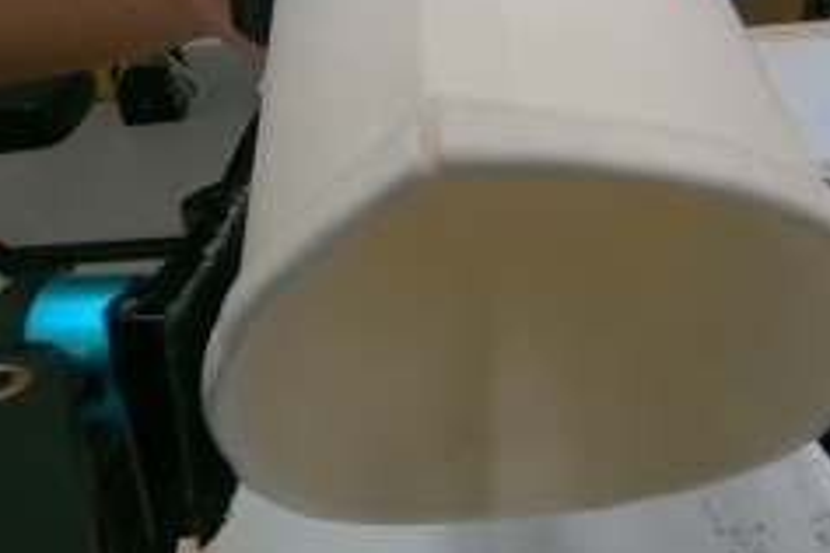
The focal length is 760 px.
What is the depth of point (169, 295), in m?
0.084
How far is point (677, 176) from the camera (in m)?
0.062
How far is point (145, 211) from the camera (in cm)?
139.7
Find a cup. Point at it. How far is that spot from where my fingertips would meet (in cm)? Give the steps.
Where the fingertips would meet: at (518, 309), depth ~ 11.2 cm
Cup: at (541, 320), depth ~ 7.3 cm
Ahead = object depth - fingertip depth = 7.3 - 11.2 = -3.9 cm
Right of the fingertips ~ -0.1 cm
Down from the fingertips ~ -0.1 cm
Straight-line distance = sqrt(ahead**2 + right**2 + down**2) = sqrt((-3.9)**2 + (-0.1)**2 + (-0.1)**2) = 3.9 cm
